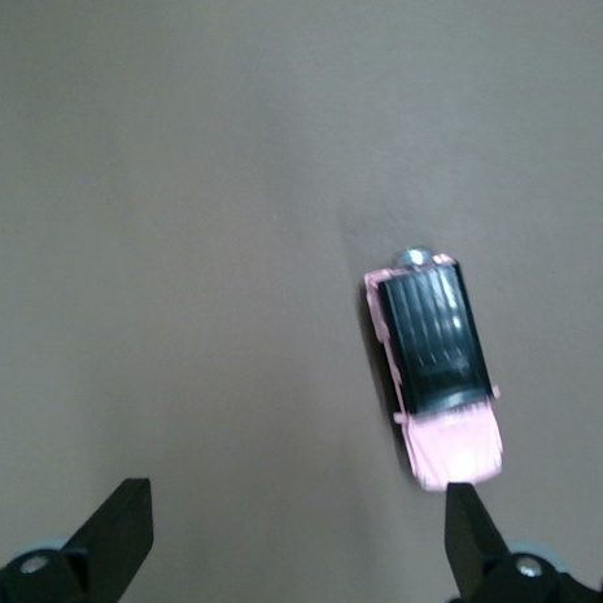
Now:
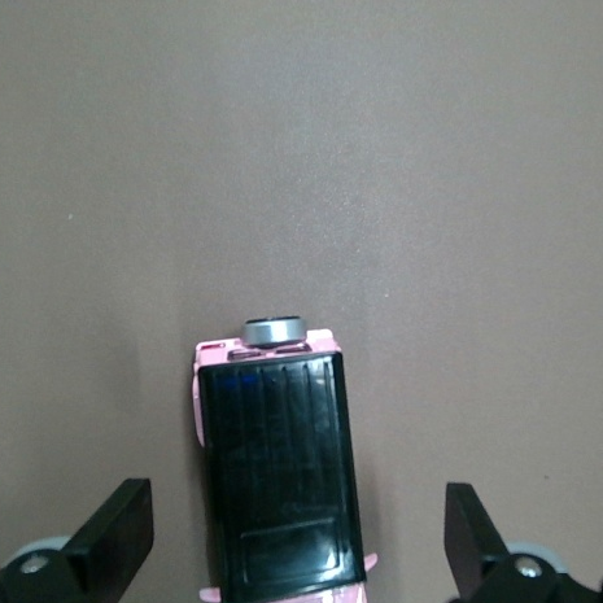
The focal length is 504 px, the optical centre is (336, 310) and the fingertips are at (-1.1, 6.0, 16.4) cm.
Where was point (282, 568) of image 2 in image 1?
[442, 392]
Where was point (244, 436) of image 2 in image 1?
[409, 317]
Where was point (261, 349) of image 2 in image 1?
[407, 268]
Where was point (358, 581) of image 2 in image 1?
[488, 397]
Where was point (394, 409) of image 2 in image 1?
[498, 297]
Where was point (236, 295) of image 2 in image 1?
[382, 245]
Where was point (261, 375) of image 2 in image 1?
[413, 280]
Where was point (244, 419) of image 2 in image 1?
[408, 307]
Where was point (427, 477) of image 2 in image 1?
[526, 343]
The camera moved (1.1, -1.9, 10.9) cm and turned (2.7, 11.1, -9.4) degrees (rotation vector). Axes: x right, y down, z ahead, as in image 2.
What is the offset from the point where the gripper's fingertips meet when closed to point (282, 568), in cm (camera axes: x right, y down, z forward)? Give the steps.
Same point in image 1: (442, 392)
Lens distortion: small
With the camera's turn undone = (442, 392) rotated by (-2.7, -11.1, 9.4) degrees = (327, 423)
Parallax in y = 423 - 568 = -145 px
Pixels from centre = 423 - 310 = 113 px
Depth = (focal length * move down - pixels from centre * move ahead) / parallax = (504 * (-1.9) - 113 * 10.9) / (-145) = (-957.6 - 1231.7) / (-145) = -2189.3 / (-145) = 15.1 cm
Right of the camera = (x - centre x) * depth / focal length = (282 - 336) * 15.1 / 504 = -1.6 cm
Down from the camera = (y - centre y) * depth / focal length = (568 - 310) * 15.1 / 504 = 7.7 cm
Offset = (right, down, depth) - fingertips = (-1.6, 7.7, 15.1) - (-1.1, 6.0, 16.4) = (-0.5, 1.7, -1.3) cm
Between the fingers? maybe
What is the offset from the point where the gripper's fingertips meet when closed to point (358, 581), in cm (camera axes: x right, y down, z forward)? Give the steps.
Same point in image 1: (488, 397)
Lens distortion: small
With the camera's turn undone = (488, 397) rotated by (-2.7, -11.1, 9.4) degrees = (370, 433)
Parallax in y = 433 - 581 = -148 px
Pixels from centre = 433 - 310 = 123 px
Depth = (focal length * move down - pixels from centre * move ahead) / parallax = (504 * (-1.9) - 123 * 10.9) / (-148) = (-957.6 - 1340.7) / (-148) = -2298.3 / (-148) = 15.5 cm
Right of the camera = (x - centre x) * depth / focal length = (358 - 336) * 15.5 / 504 = 0.7 cm
Down from the camera = (y - centre y) * depth / focal length = (581 - 310) * 15.5 / 504 = 8.3 cm
Offset = (right, down, depth) - fingertips = (0.7, 8.3, 15.5) - (-1.1, 6.0, 16.4) = (1.8, 2.3, -0.9) cm
Between the fingers? no
